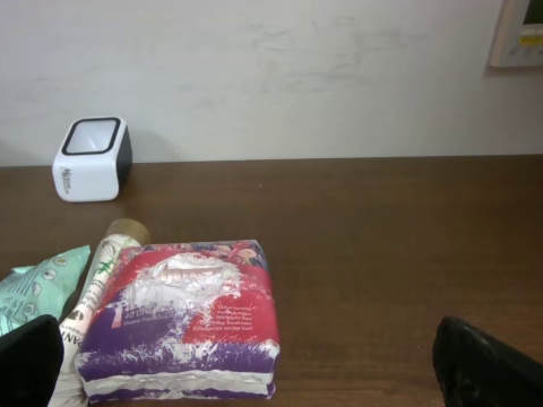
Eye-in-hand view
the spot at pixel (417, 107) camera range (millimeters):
602
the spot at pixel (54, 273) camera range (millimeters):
305
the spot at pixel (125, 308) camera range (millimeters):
251
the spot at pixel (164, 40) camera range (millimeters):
539
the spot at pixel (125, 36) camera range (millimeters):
534
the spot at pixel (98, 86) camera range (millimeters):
568
